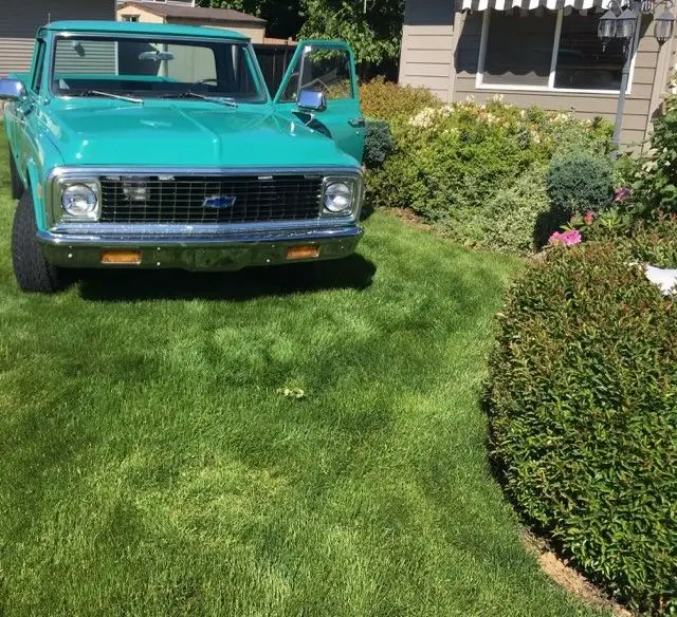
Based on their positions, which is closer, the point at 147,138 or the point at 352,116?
the point at 147,138

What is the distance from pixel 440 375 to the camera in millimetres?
4227

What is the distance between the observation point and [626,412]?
253cm

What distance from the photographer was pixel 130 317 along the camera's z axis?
4.73 metres

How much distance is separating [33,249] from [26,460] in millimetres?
2011

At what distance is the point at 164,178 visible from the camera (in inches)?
170

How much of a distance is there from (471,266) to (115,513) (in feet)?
13.4

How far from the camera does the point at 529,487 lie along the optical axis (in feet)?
9.43

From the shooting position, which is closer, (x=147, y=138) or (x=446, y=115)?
(x=147, y=138)

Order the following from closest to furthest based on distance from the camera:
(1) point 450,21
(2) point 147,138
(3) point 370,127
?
(2) point 147,138 → (3) point 370,127 → (1) point 450,21

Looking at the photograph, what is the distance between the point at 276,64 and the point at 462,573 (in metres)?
13.6

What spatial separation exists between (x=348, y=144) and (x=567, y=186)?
1.85 m

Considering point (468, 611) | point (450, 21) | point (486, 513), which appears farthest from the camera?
point (450, 21)

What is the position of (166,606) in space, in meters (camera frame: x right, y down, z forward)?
(-0.55, 0.95, 2.44)

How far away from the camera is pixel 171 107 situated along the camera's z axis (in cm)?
533

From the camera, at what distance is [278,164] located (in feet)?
15.0

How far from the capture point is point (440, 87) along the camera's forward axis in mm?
11328

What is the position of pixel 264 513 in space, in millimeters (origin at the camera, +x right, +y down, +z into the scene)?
(-283, 793, 2939)

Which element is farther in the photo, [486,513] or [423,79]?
[423,79]

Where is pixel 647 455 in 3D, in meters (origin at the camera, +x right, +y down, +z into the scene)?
(1.00, 0.48, 2.47)

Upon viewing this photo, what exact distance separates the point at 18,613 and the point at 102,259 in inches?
91.2

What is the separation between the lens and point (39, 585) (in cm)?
249

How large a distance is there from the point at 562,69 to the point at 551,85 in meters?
0.28
